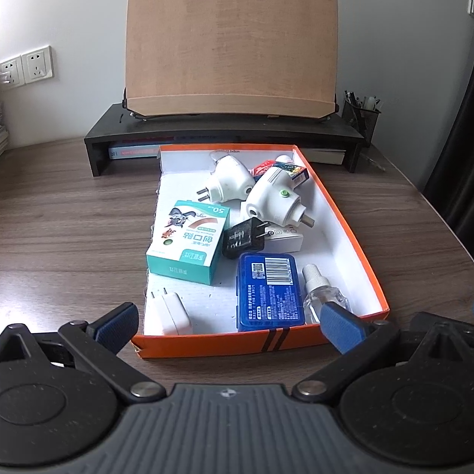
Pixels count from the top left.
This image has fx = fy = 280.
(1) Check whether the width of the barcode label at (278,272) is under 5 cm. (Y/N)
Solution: Y
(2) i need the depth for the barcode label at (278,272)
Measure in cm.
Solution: 27.0
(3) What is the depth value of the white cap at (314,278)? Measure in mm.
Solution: 277
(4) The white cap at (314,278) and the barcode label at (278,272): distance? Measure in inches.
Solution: 1.6
